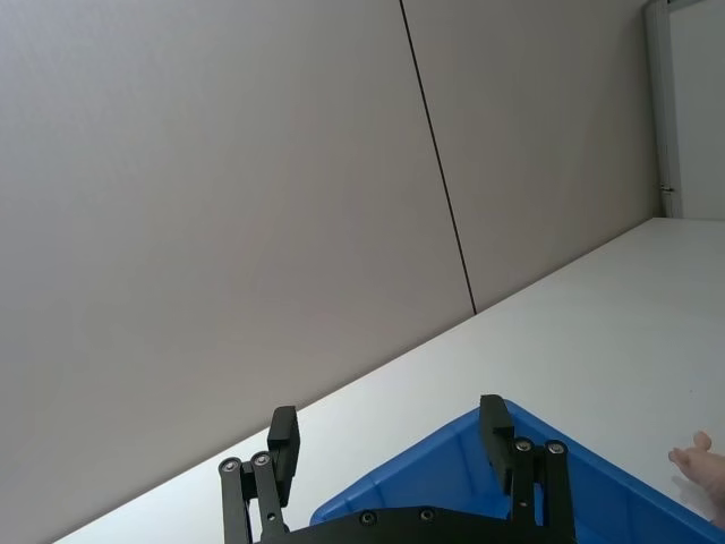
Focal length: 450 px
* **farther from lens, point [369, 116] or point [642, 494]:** point [369, 116]
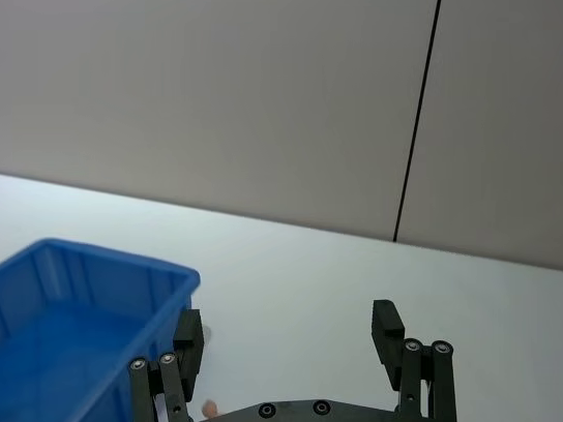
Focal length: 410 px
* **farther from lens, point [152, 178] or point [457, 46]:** point [152, 178]
